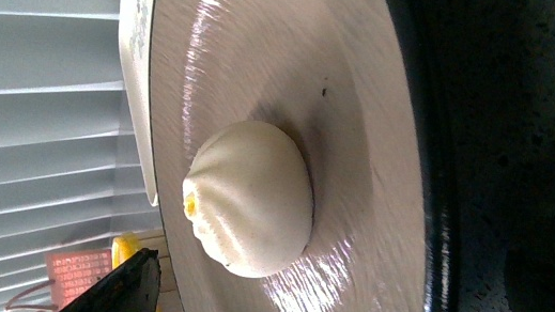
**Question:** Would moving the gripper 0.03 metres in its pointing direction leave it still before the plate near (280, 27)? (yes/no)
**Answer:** yes

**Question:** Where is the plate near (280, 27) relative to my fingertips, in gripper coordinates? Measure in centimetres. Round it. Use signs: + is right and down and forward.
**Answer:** [-1, -4, 9]

